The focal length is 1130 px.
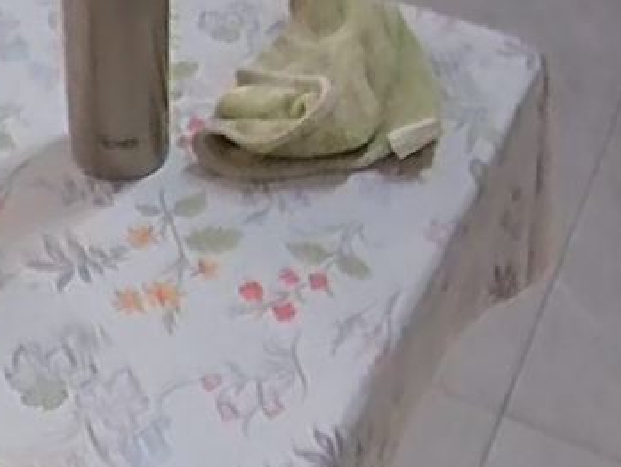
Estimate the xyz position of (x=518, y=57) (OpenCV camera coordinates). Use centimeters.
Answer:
(15.2, -12.9, 83.5)

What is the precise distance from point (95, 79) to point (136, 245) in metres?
0.10

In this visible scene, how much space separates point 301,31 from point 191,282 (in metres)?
0.26

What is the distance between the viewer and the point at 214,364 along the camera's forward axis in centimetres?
59.0

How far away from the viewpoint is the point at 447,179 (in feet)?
2.37

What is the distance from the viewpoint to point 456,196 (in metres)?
0.71

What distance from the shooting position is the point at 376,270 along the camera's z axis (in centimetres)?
65.9

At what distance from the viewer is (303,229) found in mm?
672

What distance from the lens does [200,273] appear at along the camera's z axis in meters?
0.64

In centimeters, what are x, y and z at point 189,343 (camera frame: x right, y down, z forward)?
(-6.5, 5.8, 60.0)

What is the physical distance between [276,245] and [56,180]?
0.15 meters

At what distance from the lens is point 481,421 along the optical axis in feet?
4.98

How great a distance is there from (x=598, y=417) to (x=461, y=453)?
9.34 inches

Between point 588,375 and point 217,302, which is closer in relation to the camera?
point 217,302

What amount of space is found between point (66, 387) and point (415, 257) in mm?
218

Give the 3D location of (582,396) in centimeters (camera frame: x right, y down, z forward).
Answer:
(37.2, 22.3, 159.4)

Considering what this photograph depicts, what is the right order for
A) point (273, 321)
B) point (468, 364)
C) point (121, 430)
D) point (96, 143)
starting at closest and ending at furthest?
1. point (121, 430)
2. point (273, 321)
3. point (96, 143)
4. point (468, 364)

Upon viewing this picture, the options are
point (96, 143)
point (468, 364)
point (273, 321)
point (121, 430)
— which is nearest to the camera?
point (121, 430)

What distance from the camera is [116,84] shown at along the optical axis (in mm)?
656

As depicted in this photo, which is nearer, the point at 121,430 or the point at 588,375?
the point at 121,430

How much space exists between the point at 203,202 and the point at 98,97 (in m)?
0.09

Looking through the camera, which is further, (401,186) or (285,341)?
(401,186)

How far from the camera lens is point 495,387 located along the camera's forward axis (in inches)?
61.53
